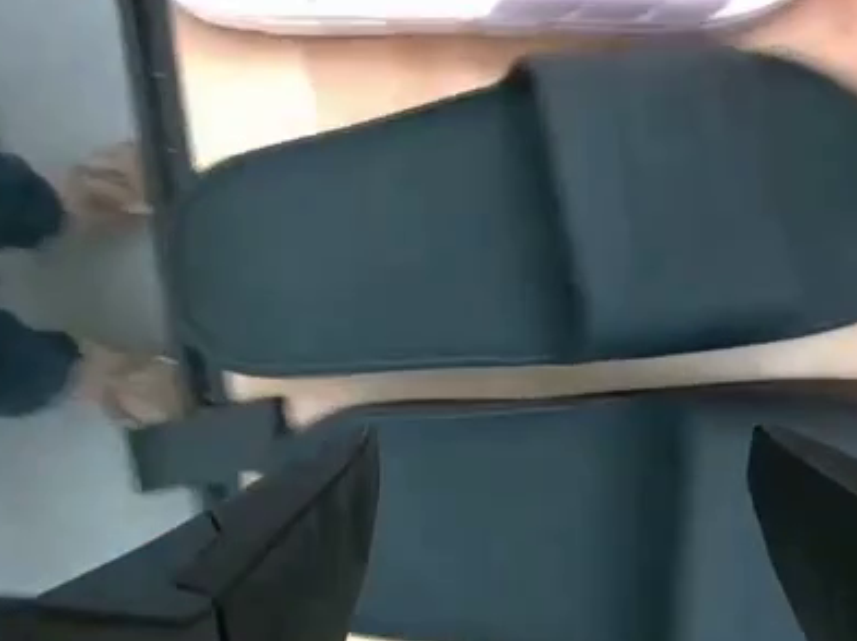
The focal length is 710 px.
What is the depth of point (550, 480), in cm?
22.0
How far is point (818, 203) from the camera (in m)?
0.213
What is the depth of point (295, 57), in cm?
23.3
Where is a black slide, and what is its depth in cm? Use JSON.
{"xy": [648, 203], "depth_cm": 20.5}
